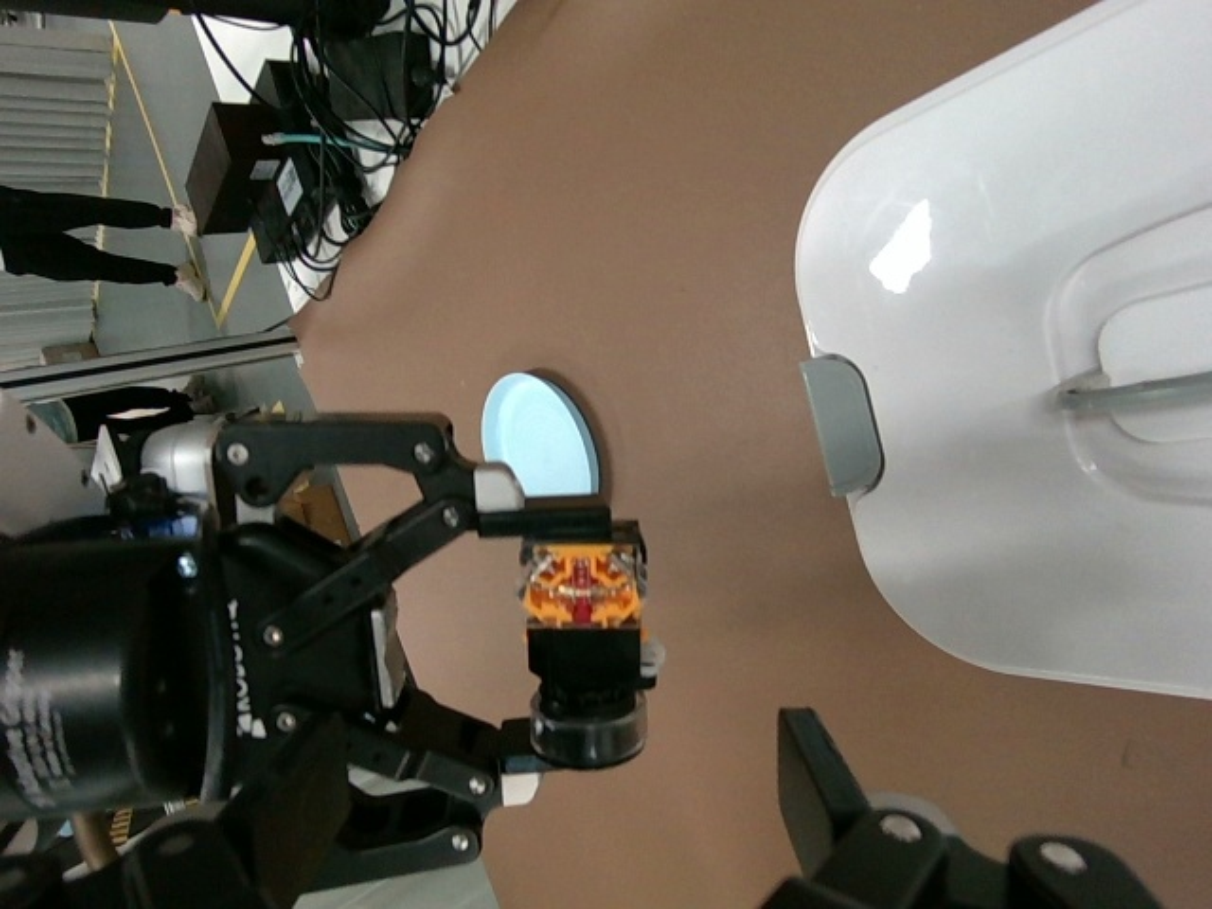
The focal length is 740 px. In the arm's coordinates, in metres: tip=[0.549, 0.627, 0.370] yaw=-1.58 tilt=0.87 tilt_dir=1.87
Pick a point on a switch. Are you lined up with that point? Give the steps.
Switch: pixel (584, 608)
Spot straight below the gripper: (975, 479)
Gap right in the picture: about -0.029 m
Gap up in the picture: about 0.004 m
Picture right, in the arm's axes = (cos(yaw), sin(yaw)) = (cos(-1.58), sin(-1.58)) = (-0.009, -1.000)
Picture up, in the arm's axes = (-sin(yaw), cos(yaw)) = (1.000, -0.009)
Move = gap right * picture right + gap up * picture up = -0.029 * (-0.009, -1.000) + 0.004 * (1.000, -0.009) = (0.004, 0.029) m
Goal = tip + move = (0.549, 0.627) + (0.004, 0.029) = (0.553, 0.656) m
Length of the move = sqrt(0.004^2 + 0.029^2) = 0.029 m
Lined up (within 0.02 m)? 0.029 >= 0.02, so no
